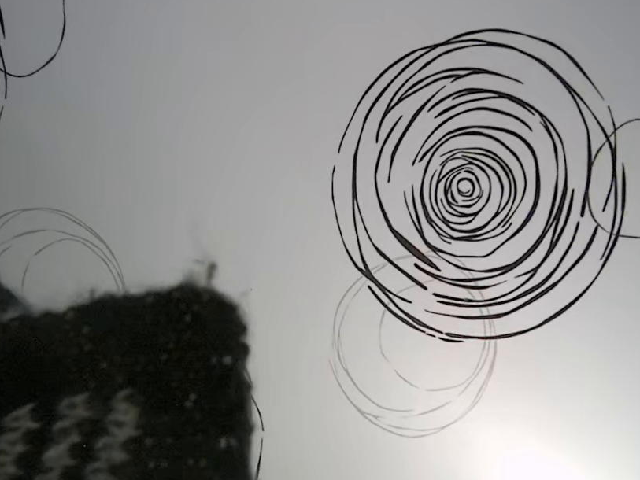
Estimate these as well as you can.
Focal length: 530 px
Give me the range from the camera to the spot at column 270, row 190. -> about 595 millimeters
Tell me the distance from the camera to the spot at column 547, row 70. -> about 610 millimeters
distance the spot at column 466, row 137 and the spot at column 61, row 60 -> about 449 millimeters
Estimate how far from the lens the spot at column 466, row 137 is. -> about 607 millimeters
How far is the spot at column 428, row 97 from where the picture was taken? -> about 602 millimeters
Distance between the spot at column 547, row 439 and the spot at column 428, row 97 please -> about 388 millimeters
